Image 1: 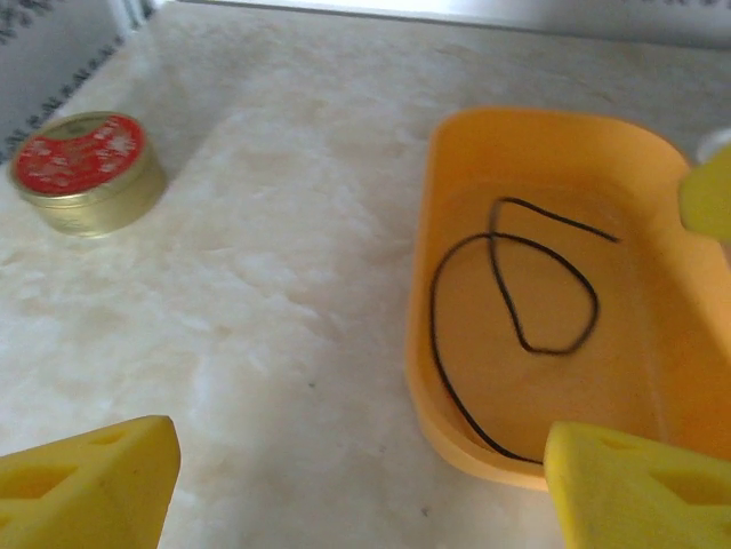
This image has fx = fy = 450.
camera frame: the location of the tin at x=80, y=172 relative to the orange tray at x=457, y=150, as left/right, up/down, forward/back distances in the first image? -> 10.4 inches to the left, 0.6 inches down, 0.3 inches back
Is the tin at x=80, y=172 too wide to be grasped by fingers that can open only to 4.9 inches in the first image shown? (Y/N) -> N
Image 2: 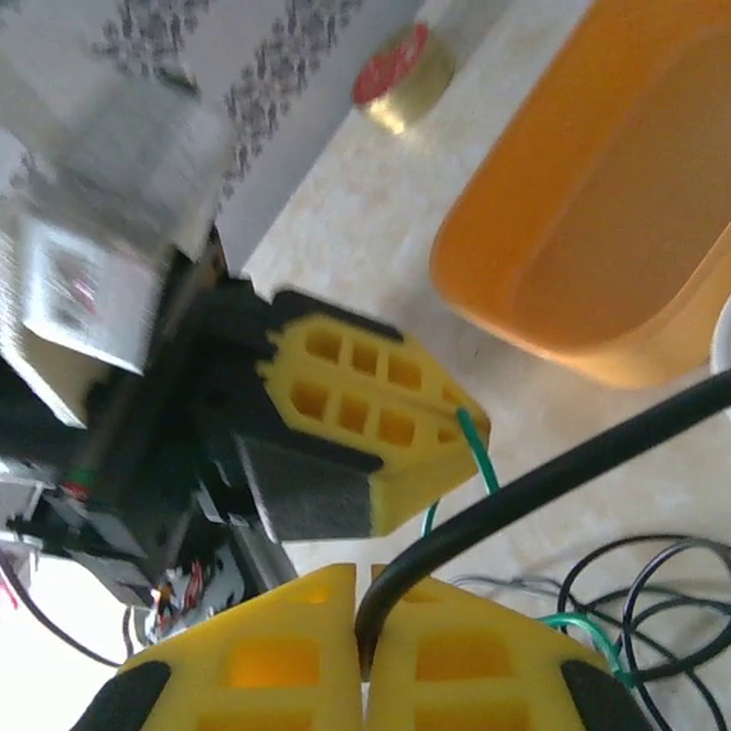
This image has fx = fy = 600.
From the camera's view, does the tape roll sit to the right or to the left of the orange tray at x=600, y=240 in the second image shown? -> Left
